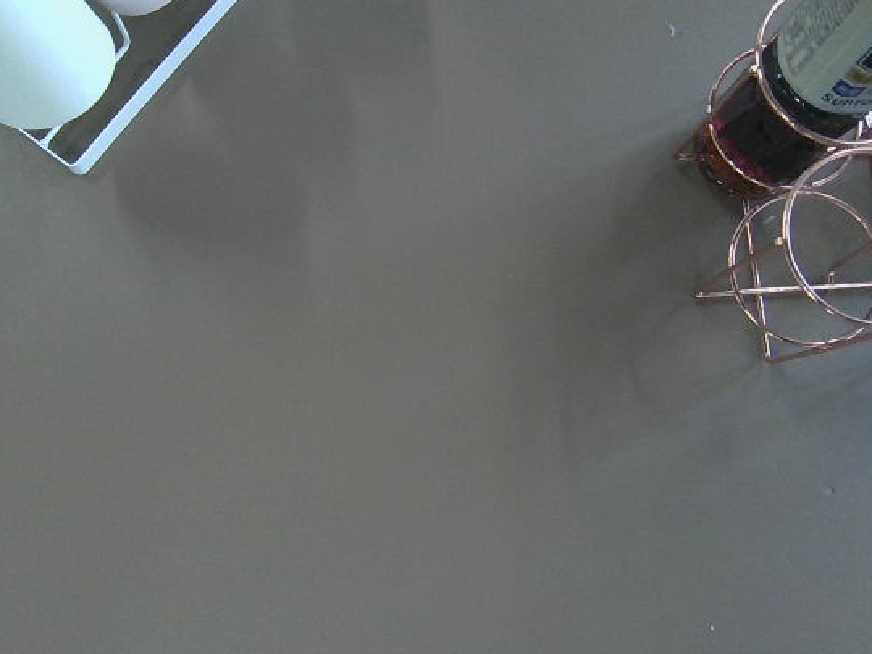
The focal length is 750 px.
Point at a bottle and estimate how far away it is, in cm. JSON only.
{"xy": [845, 50], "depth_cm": 32.3}
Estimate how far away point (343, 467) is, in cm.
44.3
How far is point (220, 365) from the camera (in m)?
0.449
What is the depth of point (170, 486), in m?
0.439
